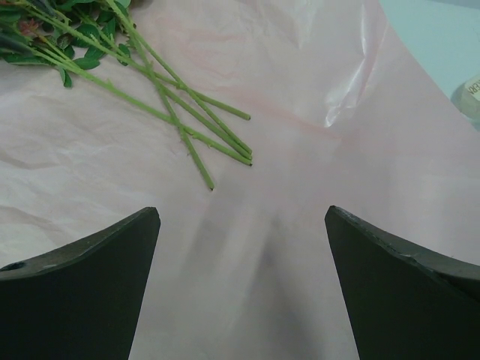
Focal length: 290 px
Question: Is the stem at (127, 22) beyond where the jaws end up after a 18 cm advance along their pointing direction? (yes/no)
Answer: Yes.

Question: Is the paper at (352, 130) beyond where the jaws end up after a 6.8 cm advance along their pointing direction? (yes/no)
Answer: Yes.

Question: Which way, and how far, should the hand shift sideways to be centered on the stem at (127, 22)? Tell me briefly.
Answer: To be in line with the stem at (127, 22), the fingertips should slide 5.7 in left.

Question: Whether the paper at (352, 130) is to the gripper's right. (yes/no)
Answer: Yes.

